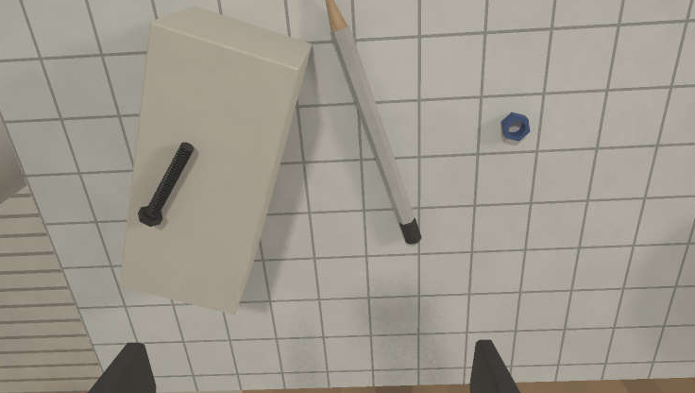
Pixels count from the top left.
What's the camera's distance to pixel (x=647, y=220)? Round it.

0.29m, roughly.

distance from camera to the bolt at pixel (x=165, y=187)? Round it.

0.21m, roughly.

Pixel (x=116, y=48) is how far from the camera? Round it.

Approximately 0.25m.

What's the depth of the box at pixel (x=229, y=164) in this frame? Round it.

That's 0.21m.

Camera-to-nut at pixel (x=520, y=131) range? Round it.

About 0.26m.

